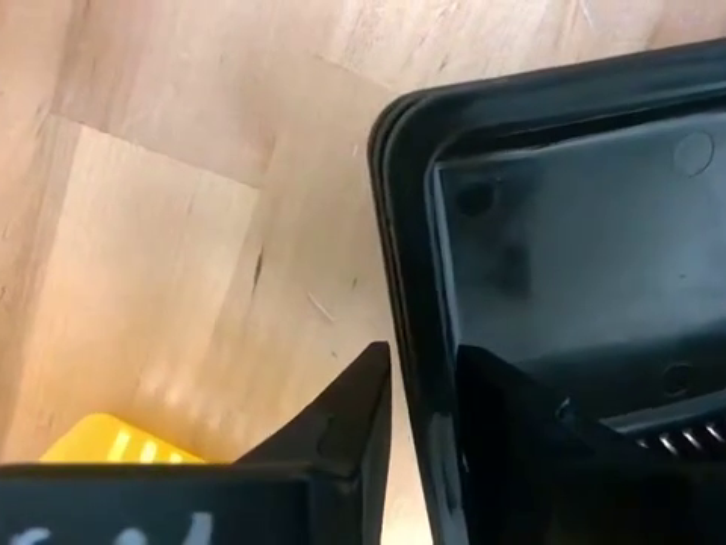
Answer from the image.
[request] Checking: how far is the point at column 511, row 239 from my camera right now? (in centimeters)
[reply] 11.6cm
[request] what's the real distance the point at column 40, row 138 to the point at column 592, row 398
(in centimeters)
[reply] 14.7cm
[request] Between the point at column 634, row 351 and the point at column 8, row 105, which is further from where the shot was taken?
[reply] the point at column 634, row 351
